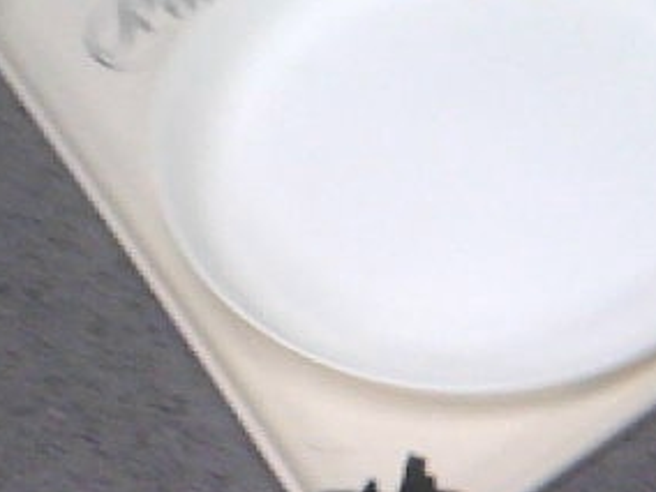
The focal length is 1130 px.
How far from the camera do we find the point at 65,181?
36.5 cm

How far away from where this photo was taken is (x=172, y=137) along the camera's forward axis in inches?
13.88

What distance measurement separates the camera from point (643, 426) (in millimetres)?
282

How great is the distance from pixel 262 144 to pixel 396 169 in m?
0.044

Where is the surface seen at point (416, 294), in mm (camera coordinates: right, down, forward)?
(25, 14, 315)

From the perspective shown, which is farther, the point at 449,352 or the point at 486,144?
the point at 486,144

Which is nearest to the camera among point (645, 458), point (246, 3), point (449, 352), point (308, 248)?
point (645, 458)

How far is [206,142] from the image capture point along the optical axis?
1.175ft

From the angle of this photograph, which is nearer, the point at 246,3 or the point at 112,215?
the point at 112,215

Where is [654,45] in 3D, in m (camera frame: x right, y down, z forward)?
(0.101, -0.062, 0.351)

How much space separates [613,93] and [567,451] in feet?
0.399

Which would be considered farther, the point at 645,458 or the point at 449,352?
the point at 449,352

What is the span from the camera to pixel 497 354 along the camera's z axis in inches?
11.75

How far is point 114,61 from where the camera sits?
1.279 ft

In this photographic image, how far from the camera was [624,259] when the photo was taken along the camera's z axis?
1.016ft

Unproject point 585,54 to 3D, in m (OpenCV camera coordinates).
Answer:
(0.081, -0.060, 0.355)

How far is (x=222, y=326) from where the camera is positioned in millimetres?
319

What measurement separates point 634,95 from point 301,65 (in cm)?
10.7

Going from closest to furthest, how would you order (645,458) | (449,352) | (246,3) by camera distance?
1. (645,458)
2. (449,352)
3. (246,3)

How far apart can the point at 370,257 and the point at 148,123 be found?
93mm

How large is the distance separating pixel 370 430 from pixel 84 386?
83 millimetres

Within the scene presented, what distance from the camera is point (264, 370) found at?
31.0cm

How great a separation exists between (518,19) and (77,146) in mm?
146
